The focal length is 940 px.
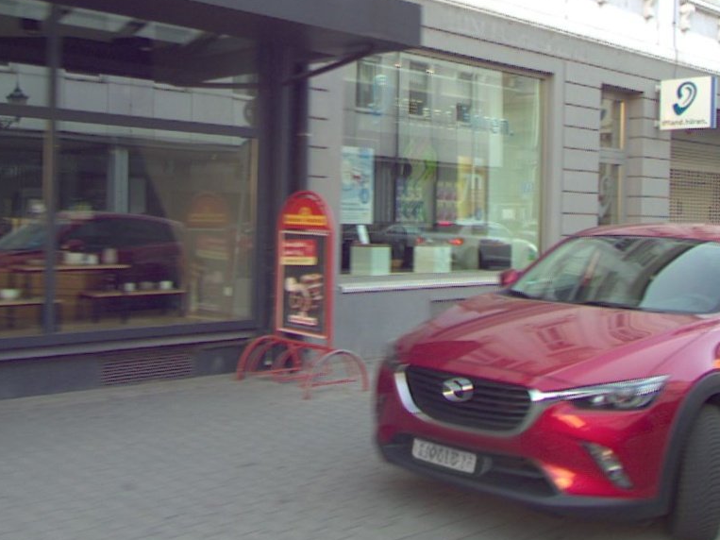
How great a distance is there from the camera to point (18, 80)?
24890mm

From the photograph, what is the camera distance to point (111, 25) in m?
8.87

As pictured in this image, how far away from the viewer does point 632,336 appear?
485 centimetres

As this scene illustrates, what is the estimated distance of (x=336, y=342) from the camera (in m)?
9.56

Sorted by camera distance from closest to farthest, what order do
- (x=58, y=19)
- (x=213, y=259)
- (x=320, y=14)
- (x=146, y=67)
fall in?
(x=320, y=14) → (x=58, y=19) → (x=213, y=259) → (x=146, y=67)

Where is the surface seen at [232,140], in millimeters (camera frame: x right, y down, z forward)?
(-1250, -1219, 9028)

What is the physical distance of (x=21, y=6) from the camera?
776cm

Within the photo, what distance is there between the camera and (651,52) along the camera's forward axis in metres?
14.3

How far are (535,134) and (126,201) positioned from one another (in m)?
5.61

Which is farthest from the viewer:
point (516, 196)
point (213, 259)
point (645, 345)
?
point (516, 196)

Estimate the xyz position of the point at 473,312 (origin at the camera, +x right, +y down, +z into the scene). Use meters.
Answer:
(0.61, 0.22, 5.46)

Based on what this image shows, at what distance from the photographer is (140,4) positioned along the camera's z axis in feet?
20.8

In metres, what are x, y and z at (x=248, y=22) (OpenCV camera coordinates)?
(-0.84, -1.81, 6.99)

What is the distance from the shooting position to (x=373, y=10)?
7.38 m

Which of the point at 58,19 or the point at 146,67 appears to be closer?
the point at 58,19

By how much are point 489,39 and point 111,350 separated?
604cm

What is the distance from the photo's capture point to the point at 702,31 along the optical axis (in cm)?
1551

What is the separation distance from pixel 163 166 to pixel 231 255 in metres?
1.42

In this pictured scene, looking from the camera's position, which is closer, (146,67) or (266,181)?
(266,181)

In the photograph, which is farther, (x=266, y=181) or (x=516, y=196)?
(x=516, y=196)

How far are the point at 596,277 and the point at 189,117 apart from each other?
4.52 metres

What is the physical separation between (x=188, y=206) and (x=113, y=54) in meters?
1.90

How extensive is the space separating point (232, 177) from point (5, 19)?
262 centimetres
